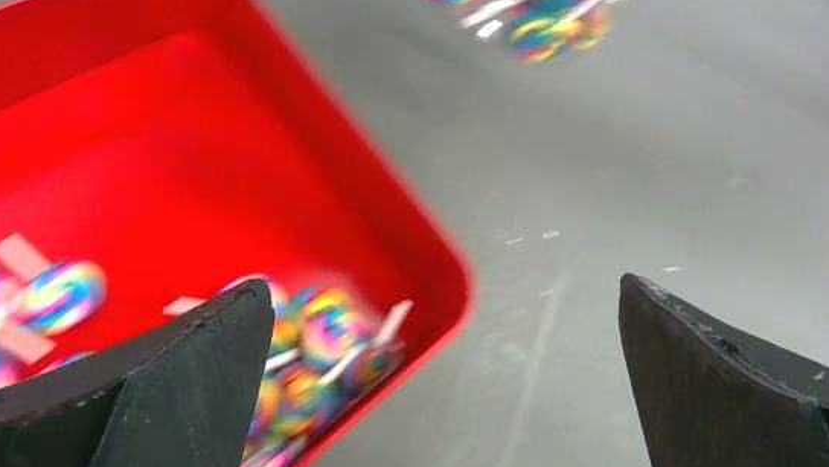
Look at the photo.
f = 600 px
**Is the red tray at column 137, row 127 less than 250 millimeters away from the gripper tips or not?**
yes

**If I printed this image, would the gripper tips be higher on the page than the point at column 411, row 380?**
yes

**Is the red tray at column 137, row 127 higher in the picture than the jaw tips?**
yes

